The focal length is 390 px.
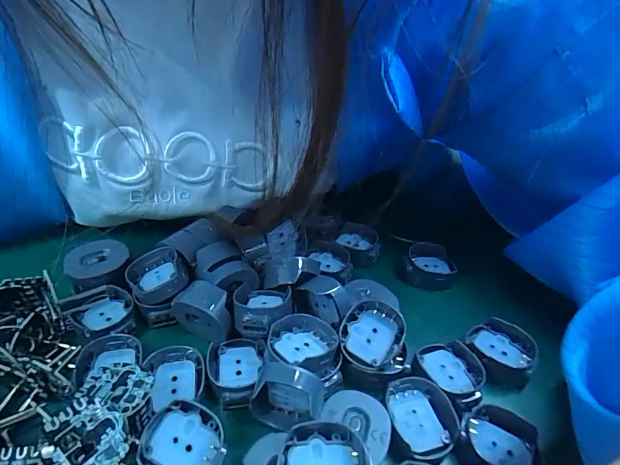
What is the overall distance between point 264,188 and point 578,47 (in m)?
0.15

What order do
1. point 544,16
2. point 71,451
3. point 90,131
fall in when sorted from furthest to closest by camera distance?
point 90,131, point 544,16, point 71,451

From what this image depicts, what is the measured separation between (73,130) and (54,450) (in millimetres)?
132

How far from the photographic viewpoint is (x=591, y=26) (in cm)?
14.9

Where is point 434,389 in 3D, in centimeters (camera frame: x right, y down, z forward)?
(4.8, 6.1, 15.4)

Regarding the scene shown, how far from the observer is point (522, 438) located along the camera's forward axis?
0.14 m

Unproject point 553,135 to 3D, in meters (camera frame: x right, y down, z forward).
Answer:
(0.105, -0.042, 0.173)

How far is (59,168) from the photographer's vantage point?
0.620 feet

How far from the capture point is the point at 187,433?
0.13 meters

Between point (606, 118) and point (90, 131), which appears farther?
point (90, 131)

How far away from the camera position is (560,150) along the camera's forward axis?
6.80 inches

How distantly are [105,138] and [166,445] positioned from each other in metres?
0.14

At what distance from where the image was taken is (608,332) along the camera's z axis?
0.10m

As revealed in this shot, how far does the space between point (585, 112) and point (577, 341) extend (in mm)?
104

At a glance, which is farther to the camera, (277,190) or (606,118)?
(277,190)

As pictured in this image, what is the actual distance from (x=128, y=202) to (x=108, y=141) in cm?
3.4

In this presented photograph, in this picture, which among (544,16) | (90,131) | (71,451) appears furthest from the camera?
(90,131)

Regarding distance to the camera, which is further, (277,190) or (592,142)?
(277,190)

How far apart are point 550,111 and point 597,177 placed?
0.03m

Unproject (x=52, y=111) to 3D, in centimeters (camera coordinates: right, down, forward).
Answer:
(-11.5, -5.4, 17.0)

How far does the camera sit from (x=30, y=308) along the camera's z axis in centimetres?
17.3

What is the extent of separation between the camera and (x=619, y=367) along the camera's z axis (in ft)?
0.32

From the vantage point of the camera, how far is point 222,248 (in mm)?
192
